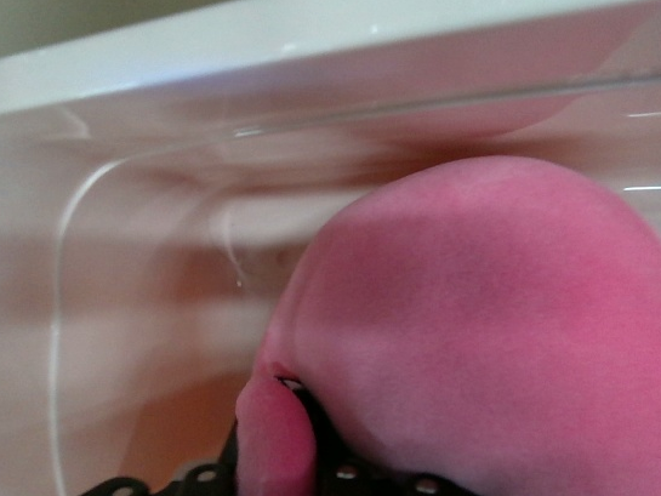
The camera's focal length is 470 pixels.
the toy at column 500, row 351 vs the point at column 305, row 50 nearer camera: point at column 305, row 50
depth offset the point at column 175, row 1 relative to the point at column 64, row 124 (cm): 13.8
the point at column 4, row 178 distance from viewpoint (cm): 12.8
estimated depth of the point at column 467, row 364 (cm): 12.1
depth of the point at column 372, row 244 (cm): 13.8
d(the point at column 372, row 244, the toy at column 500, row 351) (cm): 4.5
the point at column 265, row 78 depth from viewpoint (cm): 8.8
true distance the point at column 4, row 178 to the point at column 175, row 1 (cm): 16.5
